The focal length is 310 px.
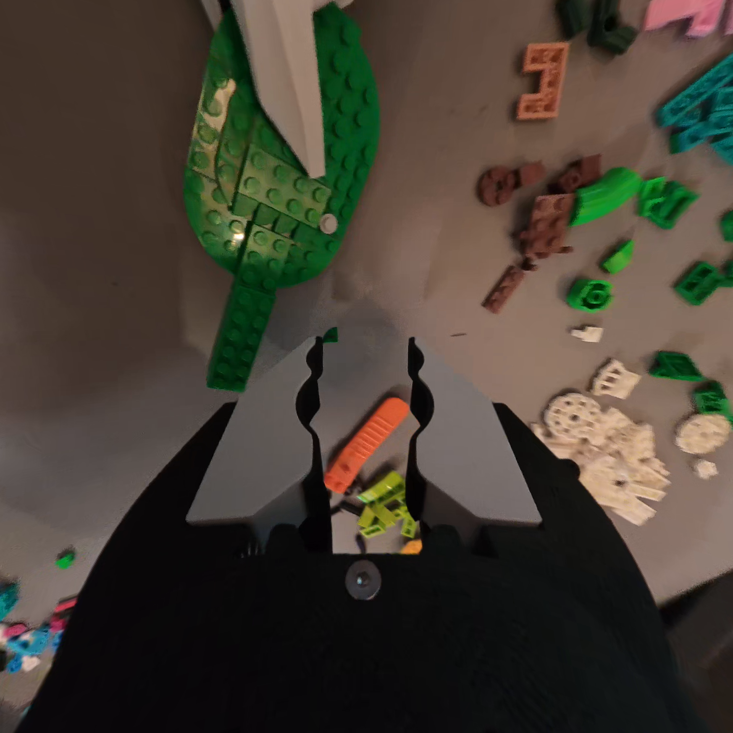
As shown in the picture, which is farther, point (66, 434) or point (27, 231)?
point (66, 434)

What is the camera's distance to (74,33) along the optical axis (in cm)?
12.3

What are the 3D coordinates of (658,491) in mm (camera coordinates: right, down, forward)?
(185, 79, 194)

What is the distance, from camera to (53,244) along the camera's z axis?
0.494 ft

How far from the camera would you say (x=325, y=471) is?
19.6 cm

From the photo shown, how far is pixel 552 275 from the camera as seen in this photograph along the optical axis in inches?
6.24

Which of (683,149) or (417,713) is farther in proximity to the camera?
(683,149)

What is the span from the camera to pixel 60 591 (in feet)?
0.771

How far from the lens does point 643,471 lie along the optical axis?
0.635ft

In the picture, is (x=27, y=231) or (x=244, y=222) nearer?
(x=244, y=222)

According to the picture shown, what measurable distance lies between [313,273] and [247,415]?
0.080 m

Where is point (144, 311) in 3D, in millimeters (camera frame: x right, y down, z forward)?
(-118, -29, 163)

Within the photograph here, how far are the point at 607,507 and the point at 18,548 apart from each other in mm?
415

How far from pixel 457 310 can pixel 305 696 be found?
0.155 metres

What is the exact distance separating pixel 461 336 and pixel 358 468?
3.97 inches

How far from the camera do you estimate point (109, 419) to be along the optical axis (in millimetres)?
185

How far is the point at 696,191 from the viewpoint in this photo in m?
0.145

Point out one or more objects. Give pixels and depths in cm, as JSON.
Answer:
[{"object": "small green fragment", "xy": [331, 334], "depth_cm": 15.8}]
